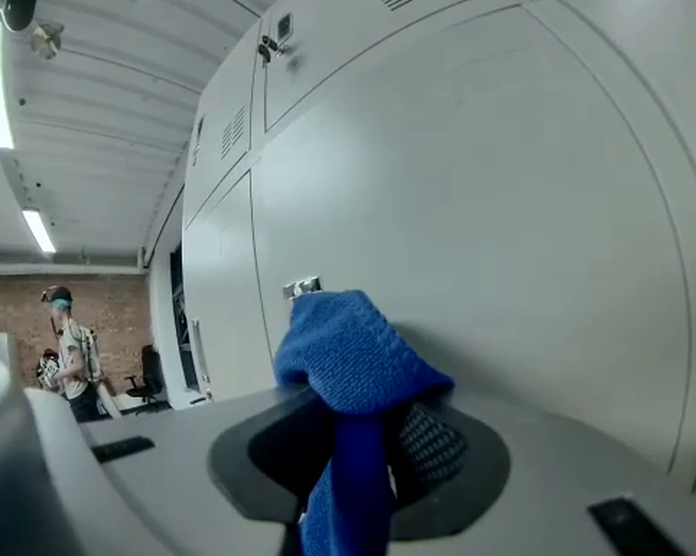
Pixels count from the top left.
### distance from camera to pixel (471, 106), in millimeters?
94 millimeters

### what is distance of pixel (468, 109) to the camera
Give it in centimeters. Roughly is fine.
9 centimeters

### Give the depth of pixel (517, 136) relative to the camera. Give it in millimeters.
82 millimeters

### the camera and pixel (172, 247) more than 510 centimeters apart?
no

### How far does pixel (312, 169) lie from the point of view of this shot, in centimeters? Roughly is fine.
17 centimeters

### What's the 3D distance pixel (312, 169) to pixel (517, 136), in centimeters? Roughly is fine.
14 centimeters

